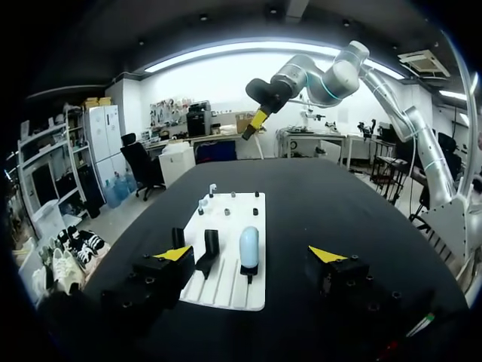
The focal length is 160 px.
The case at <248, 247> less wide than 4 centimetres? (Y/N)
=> Y
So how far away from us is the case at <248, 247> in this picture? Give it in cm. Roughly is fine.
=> It's roughly 18 centimetres from the lens.
